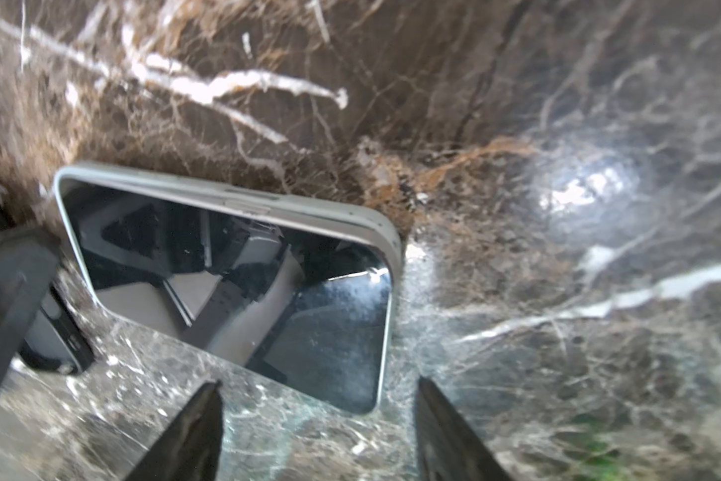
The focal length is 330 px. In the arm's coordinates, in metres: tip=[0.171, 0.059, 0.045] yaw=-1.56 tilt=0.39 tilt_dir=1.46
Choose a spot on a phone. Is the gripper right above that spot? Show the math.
Phone: pixel (260, 276)
Going straight down, the gripper lands at: (342, 334)
Gap right in the picture: about -0.030 m
Gap up in the picture: about 0.016 m
Picture right, in the arm's axes = (cos(yaw), sin(yaw)) = (cos(-1.56), sin(-1.56)) = (0.011, -1.000)
Picture up, in the arm's axes = (-sin(yaw), cos(yaw)) = (1.000, 0.011)
Move = gap right * picture right + gap up * picture up = -0.030 * (0.011, -1.000) + 0.016 * (1.000, 0.011) = (0.016, 0.030) m
Goal = tip + move = (0.171, 0.059) + (0.016, 0.030) = (0.187, 0.089) m
Length of the move = sqrt(0.016^2 + 0.030^2) = 0.034 m
Lined up (within 0.02 m)? 0.034 >= 0.02, so no
